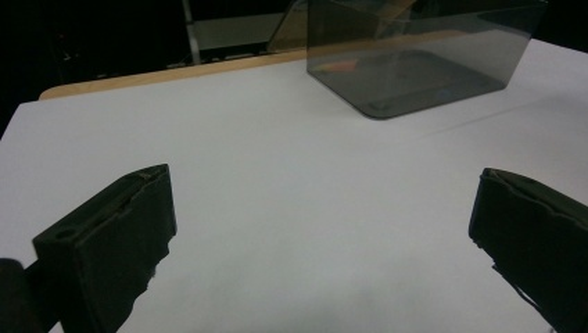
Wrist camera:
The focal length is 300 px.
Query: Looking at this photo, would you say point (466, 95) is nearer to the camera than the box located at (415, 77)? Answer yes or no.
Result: No
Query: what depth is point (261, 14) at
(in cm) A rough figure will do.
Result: 168
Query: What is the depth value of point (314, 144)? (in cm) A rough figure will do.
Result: 28
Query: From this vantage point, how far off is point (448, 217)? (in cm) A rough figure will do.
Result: 22
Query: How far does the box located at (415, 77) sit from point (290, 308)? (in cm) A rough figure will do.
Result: 25
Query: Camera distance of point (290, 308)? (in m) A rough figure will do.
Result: 0.16
